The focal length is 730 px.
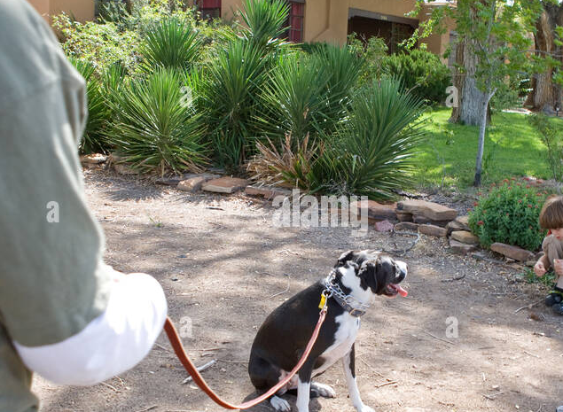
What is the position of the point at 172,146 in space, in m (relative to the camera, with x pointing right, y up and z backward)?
(-1.46, 0.79, -10.00)

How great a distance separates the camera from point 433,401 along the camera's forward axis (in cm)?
415

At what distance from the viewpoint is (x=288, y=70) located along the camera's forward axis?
32.0 ft

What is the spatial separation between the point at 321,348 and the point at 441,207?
4.62 m

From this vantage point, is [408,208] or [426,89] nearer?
[408,208]

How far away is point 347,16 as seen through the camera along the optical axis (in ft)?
76.0

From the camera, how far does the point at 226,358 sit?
4.64 meters

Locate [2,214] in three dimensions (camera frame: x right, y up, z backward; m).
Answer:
(-0.34, -0.01, -0.90)

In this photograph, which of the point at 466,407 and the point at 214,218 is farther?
the point at 214,218

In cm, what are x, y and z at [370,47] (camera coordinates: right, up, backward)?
(164, 290, -1352)

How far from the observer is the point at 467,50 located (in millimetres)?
11446

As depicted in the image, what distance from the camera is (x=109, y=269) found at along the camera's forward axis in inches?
42.8

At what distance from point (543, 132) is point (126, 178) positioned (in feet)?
18.4

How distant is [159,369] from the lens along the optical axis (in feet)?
14.6

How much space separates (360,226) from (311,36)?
15.1 meters

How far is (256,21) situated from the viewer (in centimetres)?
1113

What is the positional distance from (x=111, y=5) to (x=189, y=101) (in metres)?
9.19

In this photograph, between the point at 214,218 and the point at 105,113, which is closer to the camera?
the point at 214,218

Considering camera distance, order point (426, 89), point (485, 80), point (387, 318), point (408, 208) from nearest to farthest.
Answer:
point (387, 318), point (408, 208), point (485, 80), point (426, 89)

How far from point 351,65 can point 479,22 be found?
1833mm

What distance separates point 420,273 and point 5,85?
238 inches

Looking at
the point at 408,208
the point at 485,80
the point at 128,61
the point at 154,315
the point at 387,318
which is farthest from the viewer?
the point at 128,61

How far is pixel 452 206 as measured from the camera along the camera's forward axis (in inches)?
347
